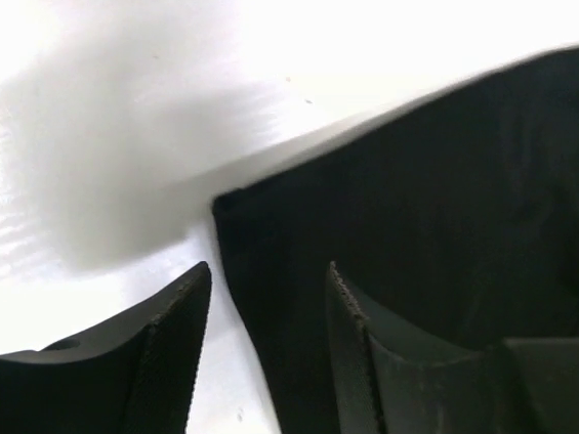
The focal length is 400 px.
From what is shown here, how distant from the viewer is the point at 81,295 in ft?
0.49

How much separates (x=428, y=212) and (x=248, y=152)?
4.35 inches

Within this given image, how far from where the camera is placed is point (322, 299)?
0.667 ft

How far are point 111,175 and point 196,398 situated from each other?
11.6 centimetres

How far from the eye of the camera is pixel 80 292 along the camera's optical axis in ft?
0.49

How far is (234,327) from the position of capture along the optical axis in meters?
0.19

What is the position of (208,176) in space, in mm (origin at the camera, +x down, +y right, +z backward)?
(-16, -32, -158)

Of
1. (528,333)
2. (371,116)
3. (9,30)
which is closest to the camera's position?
(9,30)

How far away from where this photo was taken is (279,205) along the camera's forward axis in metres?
0.17

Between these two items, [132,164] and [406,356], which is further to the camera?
[132,164]

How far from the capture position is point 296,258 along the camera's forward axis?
0.618 ft

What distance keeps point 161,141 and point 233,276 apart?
66 mm

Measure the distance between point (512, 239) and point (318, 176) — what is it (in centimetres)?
15.9

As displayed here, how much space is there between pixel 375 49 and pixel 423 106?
40 millimetres

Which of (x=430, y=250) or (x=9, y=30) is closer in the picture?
(x=9, y=30)

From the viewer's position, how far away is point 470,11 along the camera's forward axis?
19.1 cm

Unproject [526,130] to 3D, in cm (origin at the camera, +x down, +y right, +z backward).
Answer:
(-5.0, 13.8, -23.5)

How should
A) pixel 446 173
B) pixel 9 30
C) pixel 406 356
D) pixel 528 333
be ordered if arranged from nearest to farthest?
pixel 406 356, pixel 9 30, pixel 446 173, pixel 528 333

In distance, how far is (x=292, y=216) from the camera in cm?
18.0

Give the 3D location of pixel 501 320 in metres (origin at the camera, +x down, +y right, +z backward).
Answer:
(0.075, 0.153, -0.290)

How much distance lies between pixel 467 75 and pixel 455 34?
0.02 meters

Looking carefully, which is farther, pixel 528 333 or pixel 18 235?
pixel 528 333

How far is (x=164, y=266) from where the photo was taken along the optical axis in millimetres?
162
